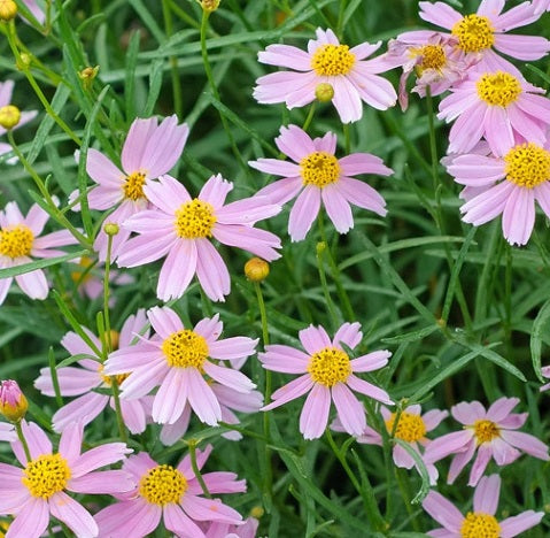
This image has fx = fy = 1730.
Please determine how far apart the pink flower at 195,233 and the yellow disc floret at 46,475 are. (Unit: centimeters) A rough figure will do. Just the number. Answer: 5
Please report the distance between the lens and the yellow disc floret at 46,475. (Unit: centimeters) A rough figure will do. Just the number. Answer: 28
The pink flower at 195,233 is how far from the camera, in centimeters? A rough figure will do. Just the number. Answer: 28
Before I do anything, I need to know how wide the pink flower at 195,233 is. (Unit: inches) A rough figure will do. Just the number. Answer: 1
